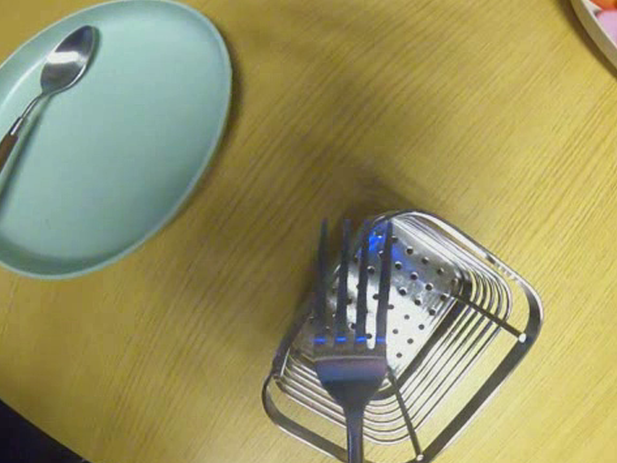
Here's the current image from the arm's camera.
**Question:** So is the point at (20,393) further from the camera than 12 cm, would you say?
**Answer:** Yes.

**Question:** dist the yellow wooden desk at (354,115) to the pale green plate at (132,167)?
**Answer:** 13.2 cm.

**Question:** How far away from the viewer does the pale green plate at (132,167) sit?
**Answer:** 24.3 cm.

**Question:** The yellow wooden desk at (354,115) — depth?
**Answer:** 24.1 cm.

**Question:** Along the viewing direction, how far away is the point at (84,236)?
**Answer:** 24.3 cm.

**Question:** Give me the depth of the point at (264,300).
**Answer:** 24.0 cm.

